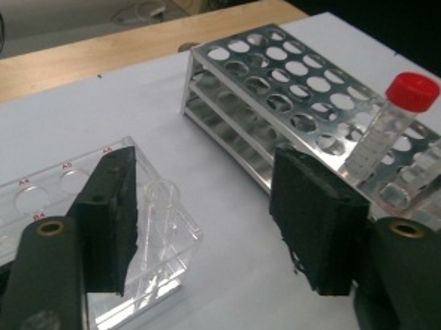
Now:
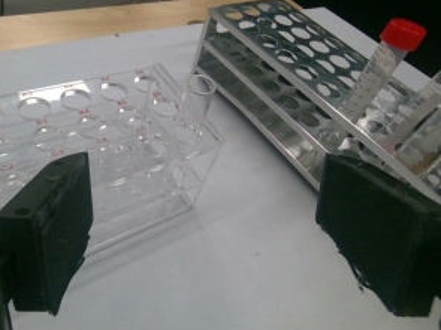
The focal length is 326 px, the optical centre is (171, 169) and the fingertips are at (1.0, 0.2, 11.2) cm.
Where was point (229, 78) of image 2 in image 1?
[219, 120]
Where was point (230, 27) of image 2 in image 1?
[215, 70]
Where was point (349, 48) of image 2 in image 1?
[355, 81]
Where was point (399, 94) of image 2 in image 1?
[419, 138]
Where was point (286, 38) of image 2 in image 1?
[278, 78]
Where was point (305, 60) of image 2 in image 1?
[302, 106]
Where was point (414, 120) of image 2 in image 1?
[434, 173]
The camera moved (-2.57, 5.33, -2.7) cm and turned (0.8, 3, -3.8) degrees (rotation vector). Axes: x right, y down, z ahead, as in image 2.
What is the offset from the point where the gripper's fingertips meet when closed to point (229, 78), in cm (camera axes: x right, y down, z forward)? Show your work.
Match in image 1: (219, 120)
Lens distortion: small
Without the rotation = (219, 120) rotated by (-0.8, -3, 3.8) degrees = (205, 128)
Parallax in y = 128 - 78 = 50 px
Pixels from centre = 128 - 169 = -41 px
Depth = (focal length * move down - pixels from centre * move ahead) / parallax = (326 * 5.33 - (-41) * (-2.7)) / 50 = (1737.58 - 110.7) / 50 = 1626.88 / 50 = 32.5 cm
Right of the camera = (x - centre x) * depth / focal length = (229 - 171) * 32.5 / 326 = 5.8 cm
Down from the camera = (y - centre y) * depth / focal length = (78 - 169) * 32.5 / 326 = -9.1 cm
From the fingertips = (right, down, depth) - fingertips = (5.8, -9.1, 32.5) - (1.0, 0.2, 11.2) = (4.8, -9.3, 21.3) cm
Between the fingers? no
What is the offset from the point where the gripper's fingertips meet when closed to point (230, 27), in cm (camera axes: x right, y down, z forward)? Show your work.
Match in image 1: (215, 70)
Lens distortion: small
Without the rotation = (215, 70) rotated by (-0.8, -3, 3.8) degrees = (204, 78)
Parallax in y = 78 - 27 = 51 px
Pixels from centre = 78 - 169 = -91 px
Depth = (focal length * move down - pixels from centre * move ahead) / parallax = (326 * 5.33 - (-91) * (-2.7)) / 51 = (1737.58 - 245.7) / 51 = 1491.88 / 51 = 29.3 cm
Right of the camera = (x - centre x) * depth / focal length = (230 - 171) * 29.3 / 326 = 5.3 cm
Down from the camera = (y - centre y) * depth / focal length = (27 - 169) * 29.3 / 326 = -12.8 cm
From the fingertips = (right, down, depth) - fingertips = (5.3, -12.8, 29.3) - (1.0, 0.2, 11.2) = (4.3, -13.0, 18.1) cm
Between the fingers? no
